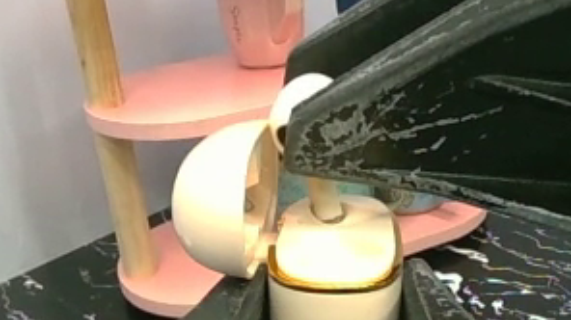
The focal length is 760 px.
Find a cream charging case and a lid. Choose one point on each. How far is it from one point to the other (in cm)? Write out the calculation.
Cream charging case: pixel (336, 274), depth ≈ 11.7 cm
Lid: pixel (226, 184), depth ≈ 11.7 cm
Gap in the image plane ≈ 2.2 cm
Depth gap = 11.7 − 11.7 = 0.0 cm
Total distance = √(gap in the image plane² + depth gap²) = √(2.2² + 0.0²) = 2.2 cm
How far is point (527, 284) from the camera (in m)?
0.699
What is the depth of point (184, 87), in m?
0.666
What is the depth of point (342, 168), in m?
0.137
